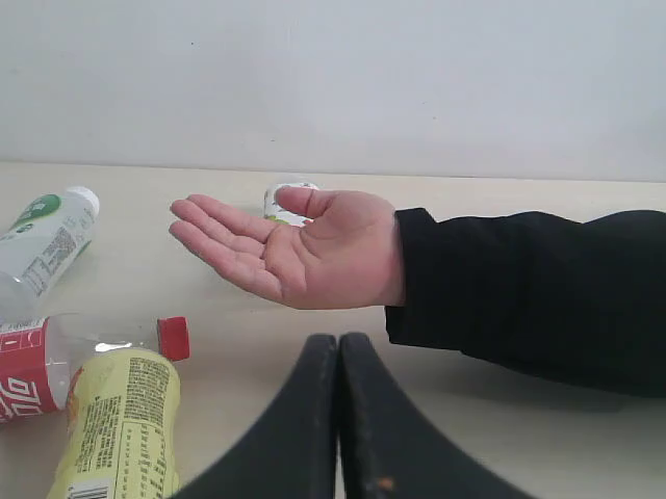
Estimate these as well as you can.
<question>to get to the red label at column 26, row 397, which way does the gripper go and how far on each axis
I need it in m.</question>
<answer>left 0.174 m, down 0.120 m, forward 0.145 m</answer>
<question>Figure out whether the green-white bottle at column 52, row 231 lies left or right of the hand.</question>
<answer>left</answer>
<question>Approach-axis distance from fingertips to the green-white bottle at column 52, row 231, please. I need it in m.</question>
<answer>~0.312 m</answer>
